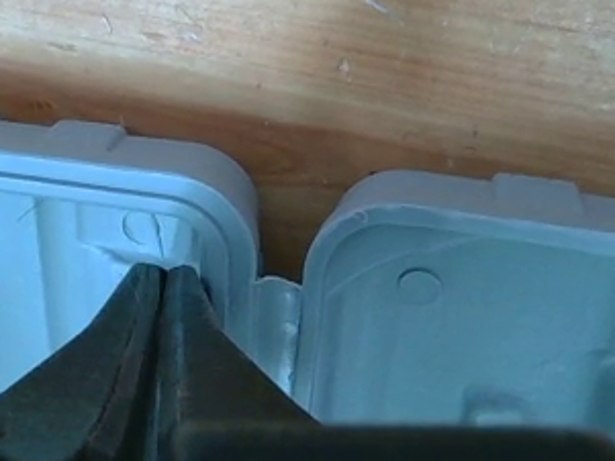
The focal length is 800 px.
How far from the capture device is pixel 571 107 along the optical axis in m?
0.136

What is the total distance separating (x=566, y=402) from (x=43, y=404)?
0.108 meters

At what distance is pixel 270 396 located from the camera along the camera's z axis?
8.8 cm

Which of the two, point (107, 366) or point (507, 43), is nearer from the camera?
point (107, 366)

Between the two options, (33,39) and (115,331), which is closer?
(115,331)

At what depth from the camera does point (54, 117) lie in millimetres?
151

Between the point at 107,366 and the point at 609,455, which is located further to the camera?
the point at 107,366

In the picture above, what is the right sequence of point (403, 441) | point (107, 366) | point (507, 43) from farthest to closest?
1. point (507, 43)
2. point (107, 366)
3. point (403, 441)

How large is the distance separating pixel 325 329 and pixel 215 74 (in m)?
0.051

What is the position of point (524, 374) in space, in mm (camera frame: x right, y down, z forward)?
(39, 26, 155)

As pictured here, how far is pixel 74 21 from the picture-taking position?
0.140 meters

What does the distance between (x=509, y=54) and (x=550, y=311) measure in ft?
0.151

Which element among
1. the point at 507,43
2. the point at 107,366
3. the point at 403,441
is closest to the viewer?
the point at 403,441

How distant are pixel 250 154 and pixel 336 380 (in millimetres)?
47

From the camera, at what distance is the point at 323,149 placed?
0.481 ft

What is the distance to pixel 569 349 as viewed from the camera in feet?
0.497

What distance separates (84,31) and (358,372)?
0.271ft

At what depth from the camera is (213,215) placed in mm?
135

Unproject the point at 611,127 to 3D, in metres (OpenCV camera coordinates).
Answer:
(0.049, -0.017, 0.137)

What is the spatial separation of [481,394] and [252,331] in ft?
0.149

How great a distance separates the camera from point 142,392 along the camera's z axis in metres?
0.090

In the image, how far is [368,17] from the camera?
0.435 ft

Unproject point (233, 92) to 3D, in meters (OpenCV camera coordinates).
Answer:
(-0.014, -0.025, 0.143)
